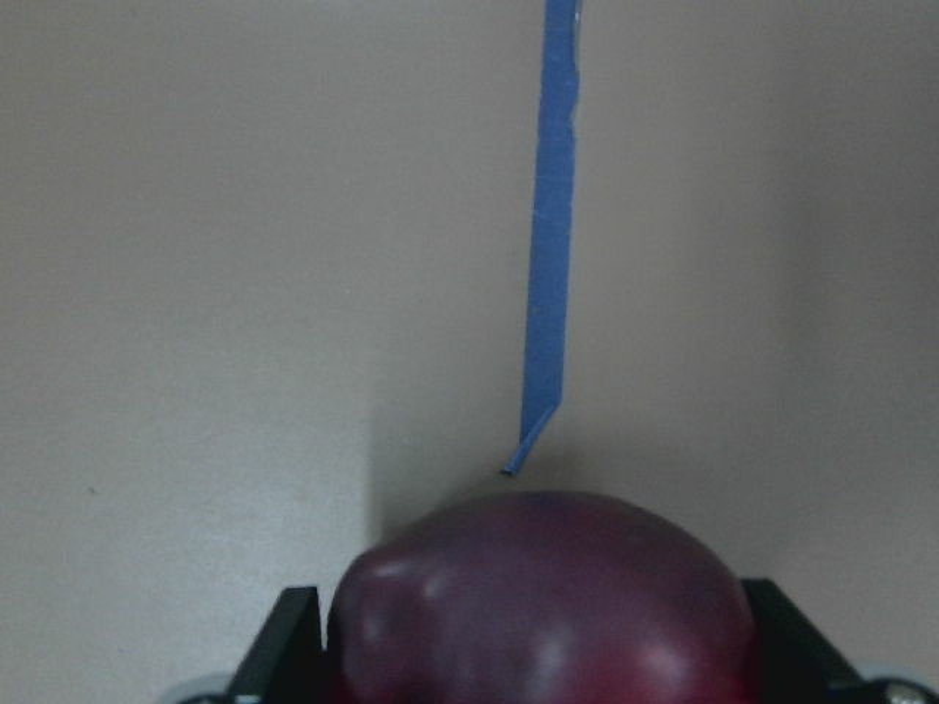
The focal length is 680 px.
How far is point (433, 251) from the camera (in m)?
0.17
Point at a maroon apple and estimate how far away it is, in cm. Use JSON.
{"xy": [546, 597], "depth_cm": 12.7}
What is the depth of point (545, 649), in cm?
12.4
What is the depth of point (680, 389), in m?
0.17
